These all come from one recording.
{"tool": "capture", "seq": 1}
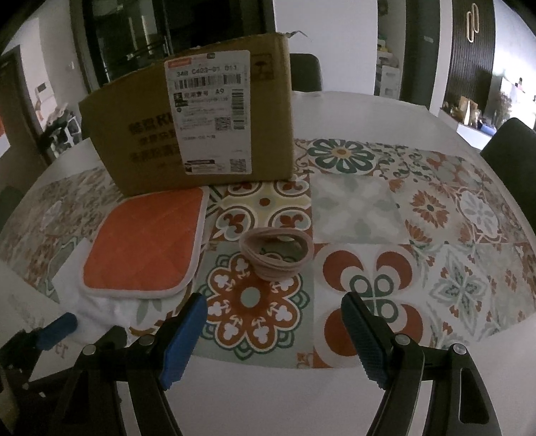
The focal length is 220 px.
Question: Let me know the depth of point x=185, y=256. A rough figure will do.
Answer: Roughly 7 inches.

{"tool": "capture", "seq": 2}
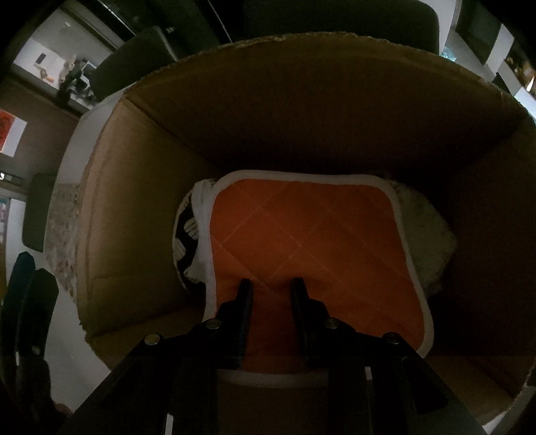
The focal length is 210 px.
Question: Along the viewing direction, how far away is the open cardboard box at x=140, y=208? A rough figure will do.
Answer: Maybe 4 inches.

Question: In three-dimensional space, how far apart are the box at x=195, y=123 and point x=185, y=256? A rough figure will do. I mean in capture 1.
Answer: 5 inches or so.

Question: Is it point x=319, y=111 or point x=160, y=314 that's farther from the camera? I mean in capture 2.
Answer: Point x=160, y=314.

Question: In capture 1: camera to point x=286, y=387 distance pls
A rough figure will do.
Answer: The depth is 4 inches.

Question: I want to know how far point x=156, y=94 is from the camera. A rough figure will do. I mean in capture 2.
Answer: Looks like 3 inches.

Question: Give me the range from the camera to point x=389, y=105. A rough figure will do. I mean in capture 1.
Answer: I'd say 17 inches.

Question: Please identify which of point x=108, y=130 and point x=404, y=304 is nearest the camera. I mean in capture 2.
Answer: Point x=108, y=130 is closer.

